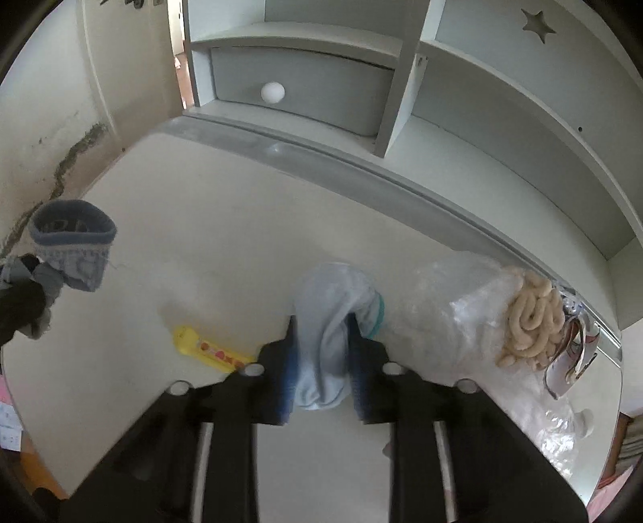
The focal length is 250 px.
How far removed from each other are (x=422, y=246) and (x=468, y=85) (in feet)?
0.797

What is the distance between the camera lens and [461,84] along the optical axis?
21.6 centimetres

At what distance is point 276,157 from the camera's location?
21.1 centimetres

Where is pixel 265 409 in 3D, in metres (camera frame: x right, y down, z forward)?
(-0.018, 0.046, 0.066)

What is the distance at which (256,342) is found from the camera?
0.435 ft

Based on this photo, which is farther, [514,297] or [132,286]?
[132,286]

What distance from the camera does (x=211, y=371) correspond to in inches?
4.75

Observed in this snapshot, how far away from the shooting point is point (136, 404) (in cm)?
10.1

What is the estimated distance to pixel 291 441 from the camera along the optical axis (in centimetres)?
10.7

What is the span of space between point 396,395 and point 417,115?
350 mm

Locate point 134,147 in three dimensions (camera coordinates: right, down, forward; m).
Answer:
(-0.234, -0.145, 0.214)

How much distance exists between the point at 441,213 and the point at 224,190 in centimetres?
18.6

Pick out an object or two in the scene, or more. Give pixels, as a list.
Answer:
- teal band [381,314]

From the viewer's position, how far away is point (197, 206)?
0.175 m

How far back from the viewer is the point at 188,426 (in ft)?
0.170

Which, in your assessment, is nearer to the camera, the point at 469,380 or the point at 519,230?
the point at 469,380

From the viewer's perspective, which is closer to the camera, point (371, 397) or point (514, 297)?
point (371, 397)

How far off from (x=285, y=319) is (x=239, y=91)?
279 mm
